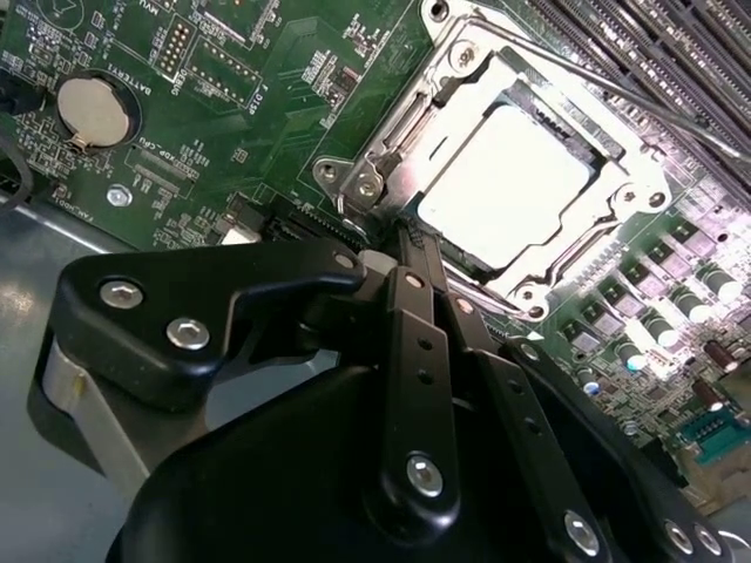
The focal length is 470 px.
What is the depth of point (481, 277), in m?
0.17
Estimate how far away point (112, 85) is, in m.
0.13
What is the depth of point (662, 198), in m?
0.16
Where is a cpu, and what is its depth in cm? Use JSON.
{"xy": [507, 176], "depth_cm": 14.3}
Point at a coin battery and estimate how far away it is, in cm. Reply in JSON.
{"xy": [93, 112], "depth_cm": 13.6}
